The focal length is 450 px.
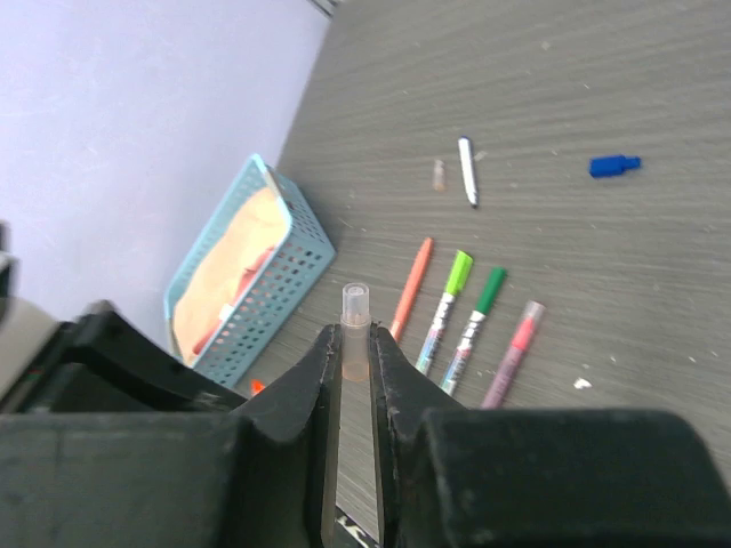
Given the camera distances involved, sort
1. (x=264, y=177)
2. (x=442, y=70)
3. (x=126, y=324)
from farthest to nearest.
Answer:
(x=264, y=177), (x=442, y=70), (x=126, y=324)

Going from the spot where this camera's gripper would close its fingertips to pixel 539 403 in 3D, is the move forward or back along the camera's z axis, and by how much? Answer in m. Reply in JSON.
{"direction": "forward", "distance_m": 0.182}

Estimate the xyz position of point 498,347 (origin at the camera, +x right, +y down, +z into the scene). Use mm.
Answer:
(115, 56, 370)

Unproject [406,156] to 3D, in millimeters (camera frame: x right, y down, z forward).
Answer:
(55, -145, 530)

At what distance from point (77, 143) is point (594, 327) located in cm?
70.5

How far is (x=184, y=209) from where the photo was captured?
2.484 feet

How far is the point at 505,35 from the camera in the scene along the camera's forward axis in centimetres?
47.2

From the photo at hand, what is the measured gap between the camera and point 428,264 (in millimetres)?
453

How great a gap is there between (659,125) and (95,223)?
717mm

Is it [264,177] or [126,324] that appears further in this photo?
[264,177]

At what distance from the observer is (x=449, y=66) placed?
522 mm

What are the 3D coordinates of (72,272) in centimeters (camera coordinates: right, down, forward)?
(-43.3, -1.1, 67.1)

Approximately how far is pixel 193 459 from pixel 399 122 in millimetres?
571

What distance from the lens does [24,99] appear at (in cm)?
60.1

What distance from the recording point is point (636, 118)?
343 millimetres

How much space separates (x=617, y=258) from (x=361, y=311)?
0.868 feet

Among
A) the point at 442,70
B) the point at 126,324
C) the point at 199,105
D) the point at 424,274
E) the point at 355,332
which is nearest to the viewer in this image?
the point at 355,332

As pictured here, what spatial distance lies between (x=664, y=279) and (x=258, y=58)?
0.736m

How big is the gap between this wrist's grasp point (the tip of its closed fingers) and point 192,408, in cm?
9.8

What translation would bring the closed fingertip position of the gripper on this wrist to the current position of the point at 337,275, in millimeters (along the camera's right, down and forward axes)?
(-25, -22, 407)

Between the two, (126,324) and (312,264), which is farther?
(312,264)

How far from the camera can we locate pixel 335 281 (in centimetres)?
55.7

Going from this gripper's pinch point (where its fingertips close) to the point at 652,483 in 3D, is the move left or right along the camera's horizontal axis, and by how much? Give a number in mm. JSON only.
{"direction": "right", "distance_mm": 22}

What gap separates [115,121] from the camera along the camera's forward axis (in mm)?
671

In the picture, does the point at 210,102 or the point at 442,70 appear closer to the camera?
the point at 442,70

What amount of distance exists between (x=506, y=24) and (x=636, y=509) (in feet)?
1.804

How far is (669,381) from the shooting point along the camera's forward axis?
0.277 meters
